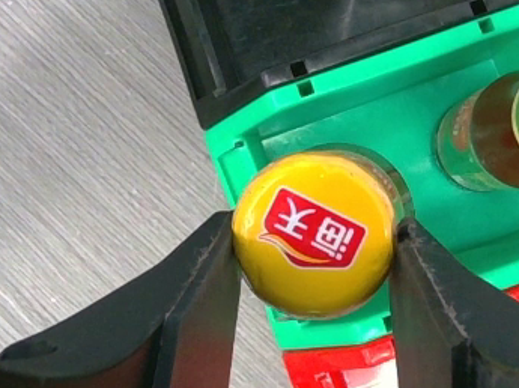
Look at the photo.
distance from camera to the round yellow plastic bottle cap near (x=312, y=226) in millimetres?
Answer:
125 millimetres
check: width of the round yellow plastic bottle cap near (x=312, y=226) < 50 millimetres?
Answer:
yes
